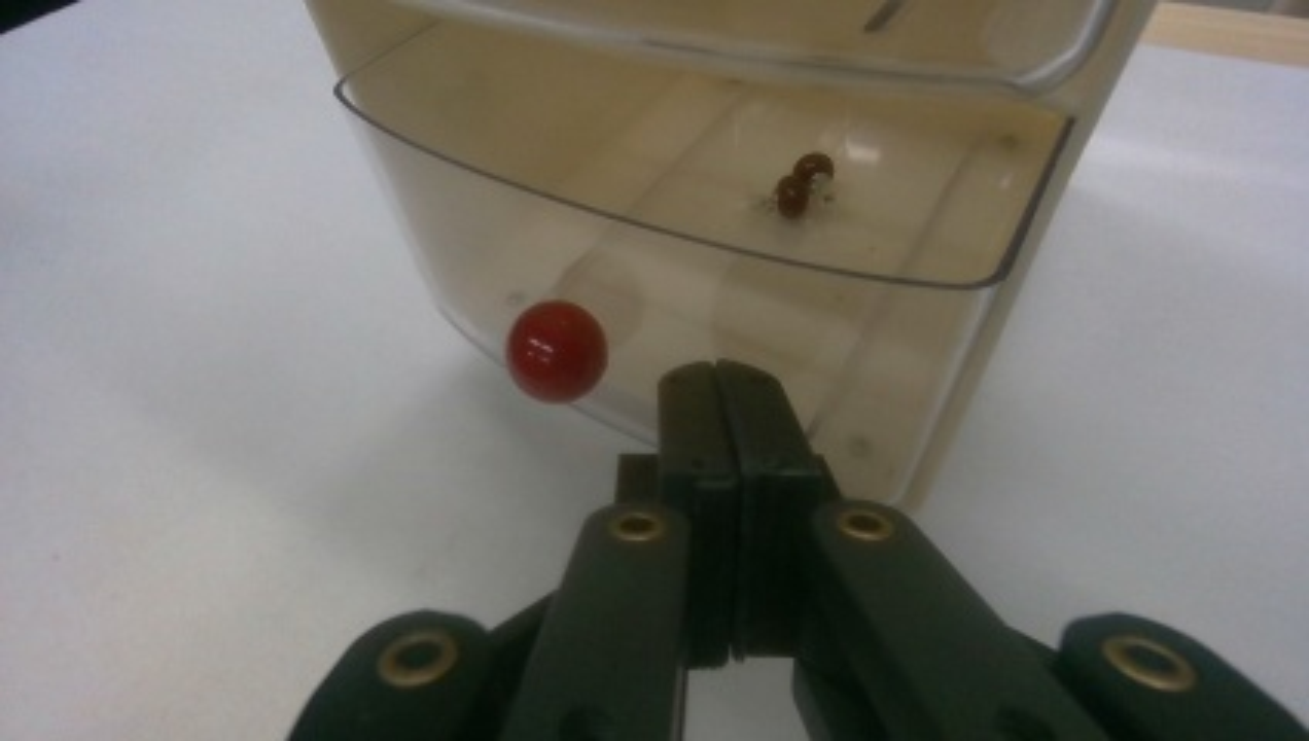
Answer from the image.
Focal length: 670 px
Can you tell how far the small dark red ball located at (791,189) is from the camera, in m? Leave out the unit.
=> 0.188
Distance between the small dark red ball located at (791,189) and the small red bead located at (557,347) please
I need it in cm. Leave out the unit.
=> 10.7
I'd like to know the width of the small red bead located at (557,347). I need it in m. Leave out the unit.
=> 0.016
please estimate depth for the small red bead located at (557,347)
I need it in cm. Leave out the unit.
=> 10.9
